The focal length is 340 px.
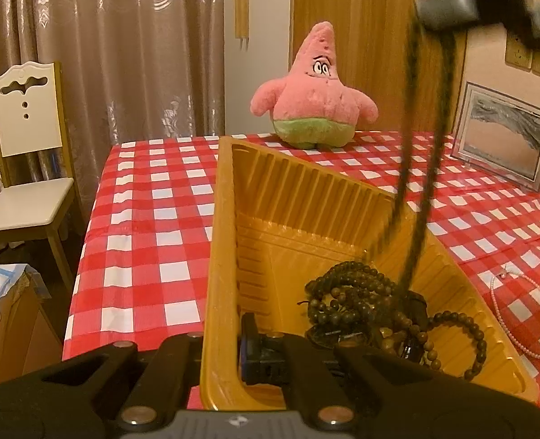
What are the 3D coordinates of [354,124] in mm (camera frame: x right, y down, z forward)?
(162, -181, 607)

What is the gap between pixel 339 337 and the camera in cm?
20.9

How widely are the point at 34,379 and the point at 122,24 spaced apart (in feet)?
4.904

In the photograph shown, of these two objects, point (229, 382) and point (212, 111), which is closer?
point (229, 382)

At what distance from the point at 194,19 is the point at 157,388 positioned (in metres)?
1.496

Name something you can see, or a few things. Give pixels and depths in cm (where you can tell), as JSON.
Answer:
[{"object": "dark bead bracelet", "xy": [458, 334]}, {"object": "yellow plastic tray", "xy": [291, 203], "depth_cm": 33.6}, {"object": "white chair", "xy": [25, 153], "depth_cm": 120.5}, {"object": "pink star plush", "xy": [313, 104], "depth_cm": 55.7}, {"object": "thin pale pearl necklace", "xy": [518, 343]}, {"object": "bead necklace", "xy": [435, 165]}]

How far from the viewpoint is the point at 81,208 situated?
1.399 metres

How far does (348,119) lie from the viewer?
589 mm

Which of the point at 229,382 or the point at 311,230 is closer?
the point at 229,382

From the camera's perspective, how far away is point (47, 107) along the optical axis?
3.631 feet

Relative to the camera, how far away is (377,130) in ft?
2.517

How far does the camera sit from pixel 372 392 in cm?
6.6

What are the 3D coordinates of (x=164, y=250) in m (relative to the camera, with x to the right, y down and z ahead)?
(-0.108, 0.032, 0.333)

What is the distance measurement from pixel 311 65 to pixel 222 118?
91.3 cm

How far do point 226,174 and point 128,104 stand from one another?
4.382ft

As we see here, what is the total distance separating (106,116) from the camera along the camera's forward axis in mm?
1319

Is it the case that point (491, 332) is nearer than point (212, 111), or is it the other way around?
point (491, 332)

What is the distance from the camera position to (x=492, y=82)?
0.666m
